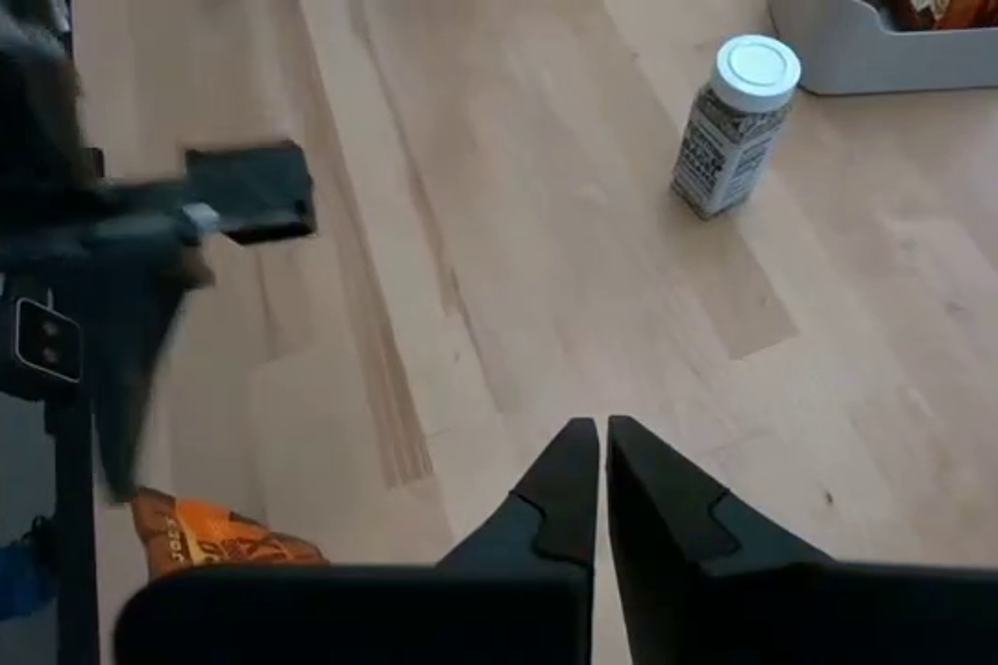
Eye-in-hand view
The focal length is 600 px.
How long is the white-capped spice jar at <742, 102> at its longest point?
About 11.0 centimetres, I think.
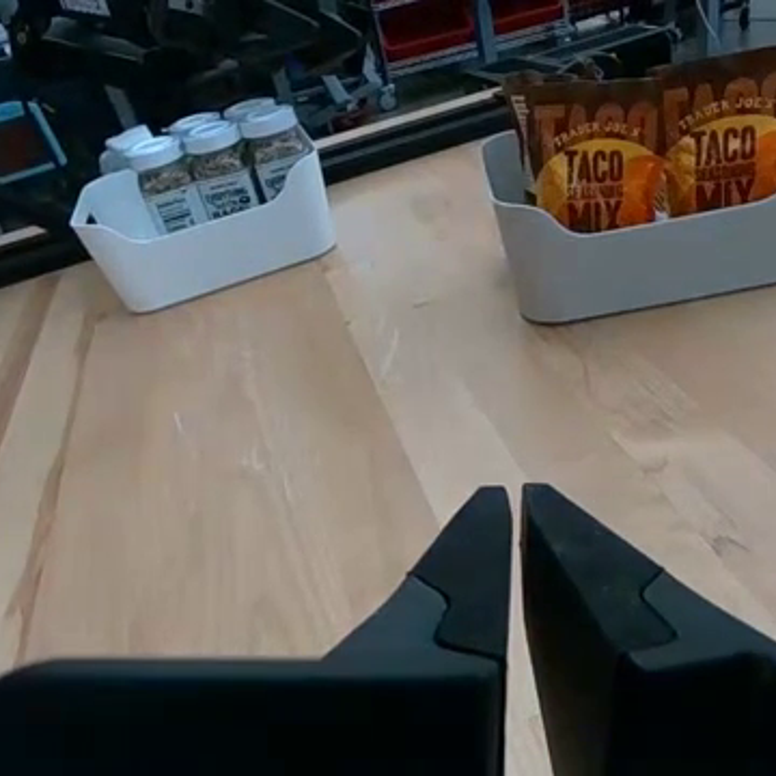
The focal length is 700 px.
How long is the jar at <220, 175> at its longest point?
About 6.7 centimetres, I think.
